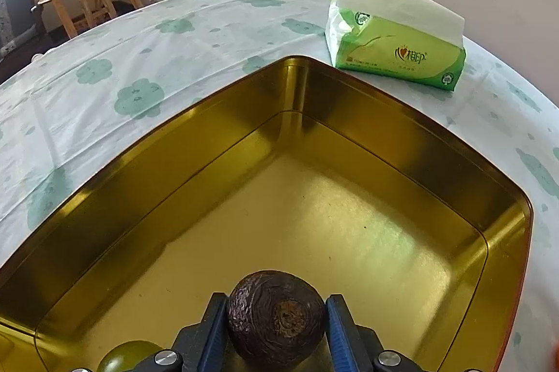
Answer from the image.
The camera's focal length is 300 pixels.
Seen from the camera, the dark fruit seen at (275, 314) lies at a depth of 105 mm.
To grasp the dark fruit seen at (275, 314), the gripper must open about 38 mm.
In camera coordinates, the green tomato seen at (122, 358) has a depth of 95 mm.
